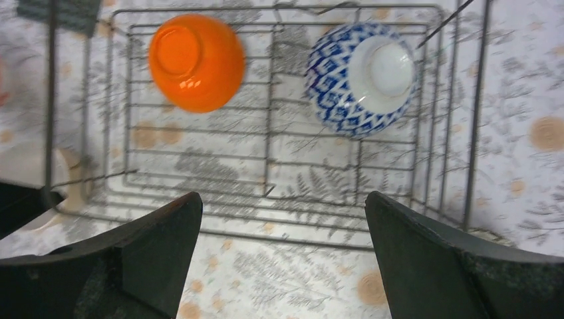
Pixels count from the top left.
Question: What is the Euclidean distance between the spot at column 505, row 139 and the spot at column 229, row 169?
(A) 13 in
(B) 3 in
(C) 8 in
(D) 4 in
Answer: A

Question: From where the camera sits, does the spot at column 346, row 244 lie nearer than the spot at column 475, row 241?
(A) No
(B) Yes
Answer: A

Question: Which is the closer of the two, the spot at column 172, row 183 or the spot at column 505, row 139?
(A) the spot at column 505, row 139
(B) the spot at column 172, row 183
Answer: A

